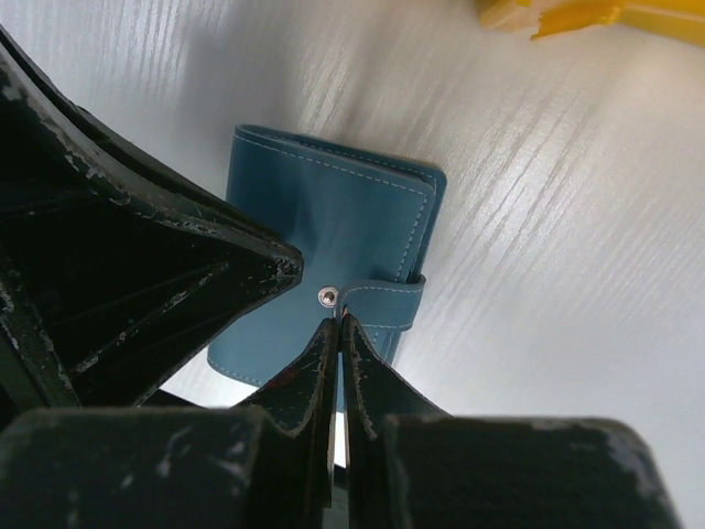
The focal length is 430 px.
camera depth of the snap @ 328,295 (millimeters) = 168
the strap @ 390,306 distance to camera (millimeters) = 164
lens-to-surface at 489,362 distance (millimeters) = 190
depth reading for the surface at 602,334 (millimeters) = 178
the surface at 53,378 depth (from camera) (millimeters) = 91
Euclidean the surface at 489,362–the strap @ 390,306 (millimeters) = 59
